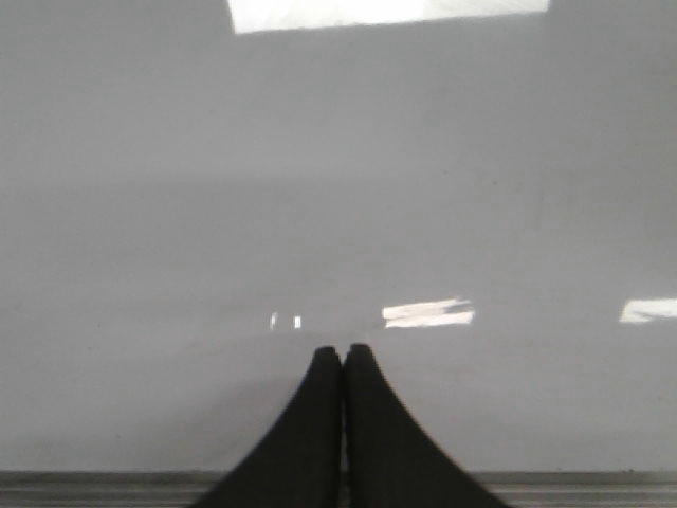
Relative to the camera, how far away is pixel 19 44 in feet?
0.513

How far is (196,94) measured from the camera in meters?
0.155

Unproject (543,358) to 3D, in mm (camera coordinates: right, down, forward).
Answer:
(58, 33, 151)

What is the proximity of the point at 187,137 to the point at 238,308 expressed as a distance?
5.3cm

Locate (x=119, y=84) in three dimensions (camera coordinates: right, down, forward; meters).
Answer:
(-0.066, -0.047, 0.155)

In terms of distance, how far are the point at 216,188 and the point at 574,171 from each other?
0.346ft

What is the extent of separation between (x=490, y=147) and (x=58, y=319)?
0.449 ft

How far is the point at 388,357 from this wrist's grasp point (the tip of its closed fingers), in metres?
0.037

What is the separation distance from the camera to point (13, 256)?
0.155 meters

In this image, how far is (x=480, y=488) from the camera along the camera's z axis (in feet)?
0.211

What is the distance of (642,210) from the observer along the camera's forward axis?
0.497 ft

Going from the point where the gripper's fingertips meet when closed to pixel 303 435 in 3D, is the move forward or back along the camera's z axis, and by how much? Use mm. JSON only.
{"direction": "back", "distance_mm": 39}

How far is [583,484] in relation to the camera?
144 millimetres

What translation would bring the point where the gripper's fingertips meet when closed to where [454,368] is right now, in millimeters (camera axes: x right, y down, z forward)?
(32, 5, 34)

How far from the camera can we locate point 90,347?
0.154m

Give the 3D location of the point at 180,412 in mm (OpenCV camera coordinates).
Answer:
(-48, 50, 153)

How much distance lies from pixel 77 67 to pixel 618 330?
0.177m

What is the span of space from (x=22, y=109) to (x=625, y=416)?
0.649 ft

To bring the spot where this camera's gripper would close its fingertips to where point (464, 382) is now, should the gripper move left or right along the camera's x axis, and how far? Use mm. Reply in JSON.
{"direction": "right", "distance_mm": 35}

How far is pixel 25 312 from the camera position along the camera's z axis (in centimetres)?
15.4

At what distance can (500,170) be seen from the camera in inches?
6.00

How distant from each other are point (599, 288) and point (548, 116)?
0.052 metres
